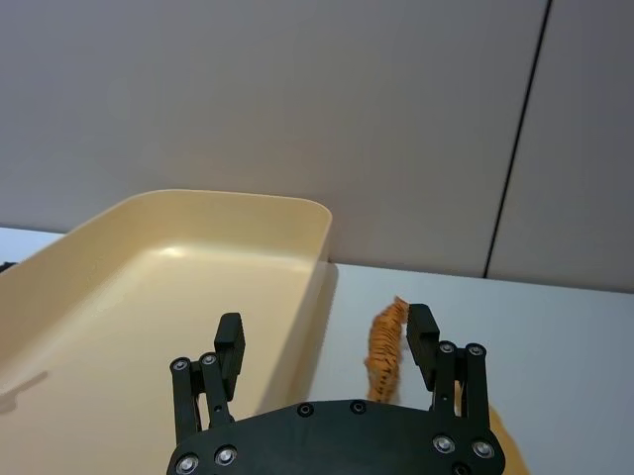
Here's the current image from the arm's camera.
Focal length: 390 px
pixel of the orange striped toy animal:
(x=385, y=348)
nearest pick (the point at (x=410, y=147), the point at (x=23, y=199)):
point at (x=410, y=147)
